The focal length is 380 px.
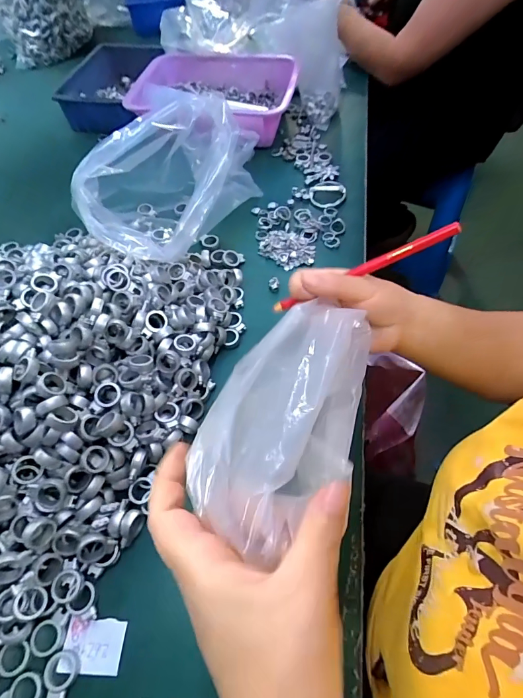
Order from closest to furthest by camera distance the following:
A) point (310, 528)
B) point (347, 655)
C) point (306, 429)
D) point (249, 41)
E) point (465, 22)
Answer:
point (310, 528) < point (306, 429) < point (347, 655) < point (465, 22) < point (249, 41)

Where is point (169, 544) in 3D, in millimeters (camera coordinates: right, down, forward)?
(-42, 90, 175)

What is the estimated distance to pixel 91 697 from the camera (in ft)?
1.011

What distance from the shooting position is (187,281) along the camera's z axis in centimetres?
50.0

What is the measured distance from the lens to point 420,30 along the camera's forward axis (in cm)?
68.4

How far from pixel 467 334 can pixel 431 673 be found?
25.1 centimetres

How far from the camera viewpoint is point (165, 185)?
617 mm

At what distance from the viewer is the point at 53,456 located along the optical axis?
0.354 meters

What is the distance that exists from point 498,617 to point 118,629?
0.987 ft

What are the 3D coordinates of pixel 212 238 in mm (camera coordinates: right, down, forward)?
(-76, -169, 585)

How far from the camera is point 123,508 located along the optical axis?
369 mm

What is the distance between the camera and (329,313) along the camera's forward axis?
294 mm

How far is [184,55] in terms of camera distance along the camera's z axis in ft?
2.467

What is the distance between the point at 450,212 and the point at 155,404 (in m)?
1.231

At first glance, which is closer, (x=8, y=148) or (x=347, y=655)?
(x=347, y=655)

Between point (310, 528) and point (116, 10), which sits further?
point (116, 10)

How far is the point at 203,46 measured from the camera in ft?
2.402

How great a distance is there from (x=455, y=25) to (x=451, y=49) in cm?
4.4

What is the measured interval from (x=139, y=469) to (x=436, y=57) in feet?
2.872

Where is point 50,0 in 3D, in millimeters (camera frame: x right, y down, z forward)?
(-492, -813, 889)

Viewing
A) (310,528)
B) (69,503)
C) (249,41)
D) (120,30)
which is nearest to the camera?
(310,528)

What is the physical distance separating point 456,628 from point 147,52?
1.059 meters

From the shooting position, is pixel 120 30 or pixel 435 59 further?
pixel 120 30
